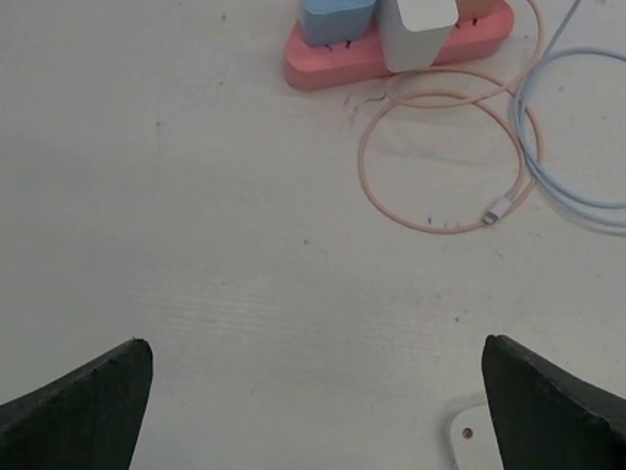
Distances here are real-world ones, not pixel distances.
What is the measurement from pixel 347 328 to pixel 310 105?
0.485 feet

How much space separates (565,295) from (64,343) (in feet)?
0.973

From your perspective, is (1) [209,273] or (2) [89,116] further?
(2) [89,116]

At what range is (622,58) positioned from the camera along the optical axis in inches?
15.06

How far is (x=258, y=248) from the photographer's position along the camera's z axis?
0.344 metres

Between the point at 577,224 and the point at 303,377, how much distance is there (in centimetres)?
19.5

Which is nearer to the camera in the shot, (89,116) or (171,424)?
(171,424)

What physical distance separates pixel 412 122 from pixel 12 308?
0.880 feet

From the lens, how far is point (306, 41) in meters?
0.345

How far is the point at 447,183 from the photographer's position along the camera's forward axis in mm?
355

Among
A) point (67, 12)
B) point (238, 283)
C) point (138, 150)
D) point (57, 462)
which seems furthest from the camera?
point (67, 12)

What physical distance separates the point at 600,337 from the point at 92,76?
1.186 feet

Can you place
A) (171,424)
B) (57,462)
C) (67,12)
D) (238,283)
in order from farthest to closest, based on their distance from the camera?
(67,12), (238,283), (171,424), (57,462)

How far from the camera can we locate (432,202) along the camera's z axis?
352mm

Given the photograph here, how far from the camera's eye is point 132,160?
363mm

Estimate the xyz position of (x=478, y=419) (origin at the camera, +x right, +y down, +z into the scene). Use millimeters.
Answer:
(90, 100, 297)

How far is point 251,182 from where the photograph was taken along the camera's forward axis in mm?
358

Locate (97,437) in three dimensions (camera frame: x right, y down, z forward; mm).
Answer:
(-44, 41, 116)

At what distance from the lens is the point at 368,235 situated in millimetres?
346

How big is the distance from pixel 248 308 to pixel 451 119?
0.586ft

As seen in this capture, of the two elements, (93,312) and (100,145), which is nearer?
(93,312)

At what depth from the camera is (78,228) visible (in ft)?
1.150

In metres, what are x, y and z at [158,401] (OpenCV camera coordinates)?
(-0.086, 0.093, 0.318)
